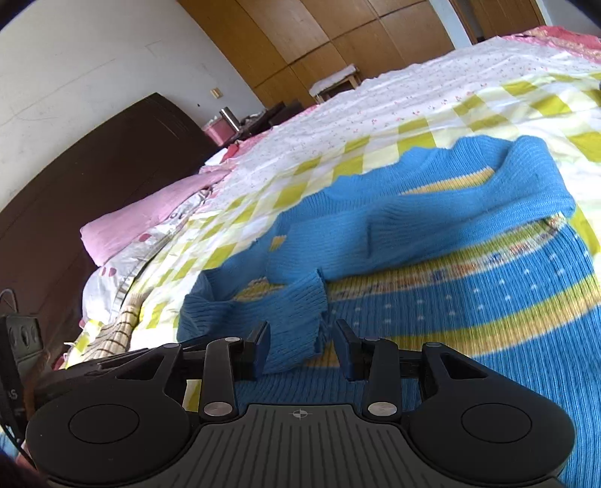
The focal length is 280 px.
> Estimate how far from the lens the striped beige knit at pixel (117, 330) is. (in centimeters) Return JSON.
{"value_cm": 47.1}
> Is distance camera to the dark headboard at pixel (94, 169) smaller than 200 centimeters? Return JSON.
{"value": true}
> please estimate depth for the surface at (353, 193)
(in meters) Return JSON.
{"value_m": 0.330}
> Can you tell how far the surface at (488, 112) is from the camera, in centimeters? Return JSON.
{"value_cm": 30.3}
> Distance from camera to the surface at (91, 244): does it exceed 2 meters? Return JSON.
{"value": false}
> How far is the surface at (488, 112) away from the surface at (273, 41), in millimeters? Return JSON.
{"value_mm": 2180}
